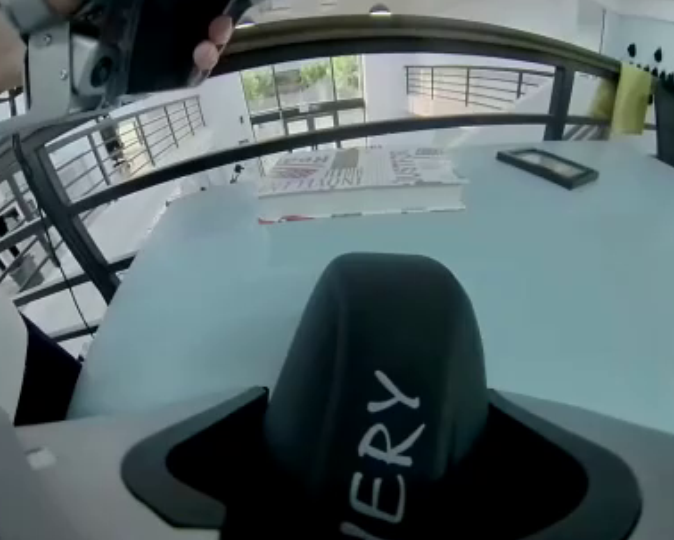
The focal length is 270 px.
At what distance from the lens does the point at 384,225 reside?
0.918 ft

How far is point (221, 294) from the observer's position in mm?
230

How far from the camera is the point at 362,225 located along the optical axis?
285 millimetres

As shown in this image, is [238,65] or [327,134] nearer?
[238,65]

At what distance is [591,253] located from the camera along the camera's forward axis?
19.6 centimetres

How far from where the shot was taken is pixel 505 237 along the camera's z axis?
0.23 m

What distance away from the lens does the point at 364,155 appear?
369 mm

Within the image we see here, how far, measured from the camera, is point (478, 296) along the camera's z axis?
186 millimetres

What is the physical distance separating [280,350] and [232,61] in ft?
1.67

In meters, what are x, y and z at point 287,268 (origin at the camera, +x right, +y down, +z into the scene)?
(-0.045, -0.002, 0.246)

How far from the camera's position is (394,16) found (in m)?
0.39

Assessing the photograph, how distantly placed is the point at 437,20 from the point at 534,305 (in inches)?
23.54

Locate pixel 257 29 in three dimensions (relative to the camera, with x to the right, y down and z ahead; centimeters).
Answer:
(-15.6, -42.4, 37.4)

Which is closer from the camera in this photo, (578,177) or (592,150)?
(578,177)

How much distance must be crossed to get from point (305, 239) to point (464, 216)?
17.7cm

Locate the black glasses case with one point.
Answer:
(375, 350)

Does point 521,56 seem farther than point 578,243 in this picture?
Yes

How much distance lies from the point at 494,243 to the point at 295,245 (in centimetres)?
20.1
